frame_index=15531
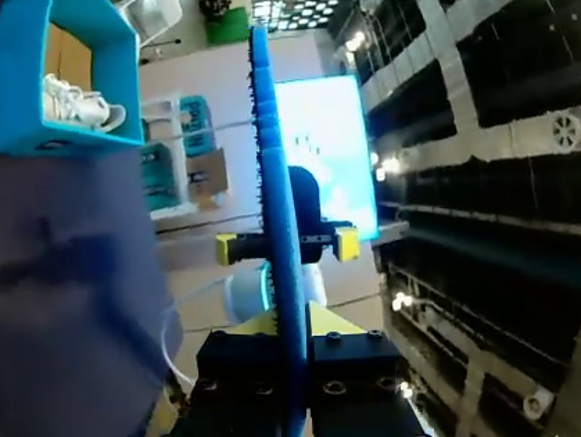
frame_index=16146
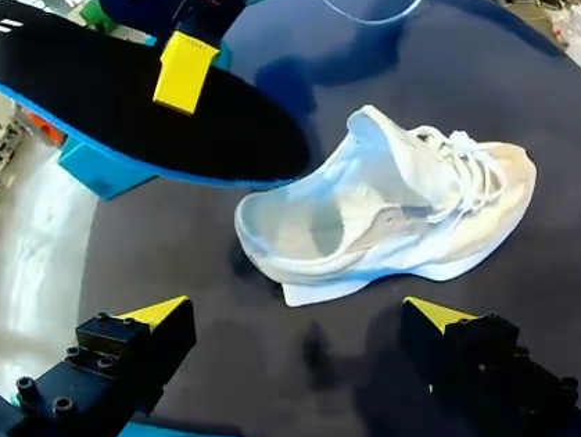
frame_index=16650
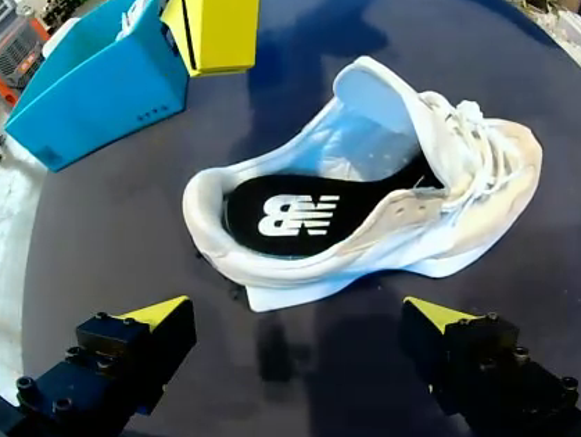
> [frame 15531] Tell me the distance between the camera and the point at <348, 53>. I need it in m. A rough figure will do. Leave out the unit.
6.9
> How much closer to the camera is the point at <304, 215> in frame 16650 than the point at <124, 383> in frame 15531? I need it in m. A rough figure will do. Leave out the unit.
0.3
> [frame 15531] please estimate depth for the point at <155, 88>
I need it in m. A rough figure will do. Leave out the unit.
2.2
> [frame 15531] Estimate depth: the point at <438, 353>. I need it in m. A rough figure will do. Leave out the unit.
5.6
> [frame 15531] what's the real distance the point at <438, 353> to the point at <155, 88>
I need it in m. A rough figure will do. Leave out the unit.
7.1
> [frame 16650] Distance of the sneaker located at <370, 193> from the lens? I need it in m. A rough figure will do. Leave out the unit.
0.2
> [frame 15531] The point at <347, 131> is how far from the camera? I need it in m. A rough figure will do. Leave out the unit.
1.7
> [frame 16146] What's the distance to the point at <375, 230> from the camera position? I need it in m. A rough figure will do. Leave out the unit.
0.2
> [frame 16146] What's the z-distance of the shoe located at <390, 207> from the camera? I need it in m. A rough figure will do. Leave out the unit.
0.2
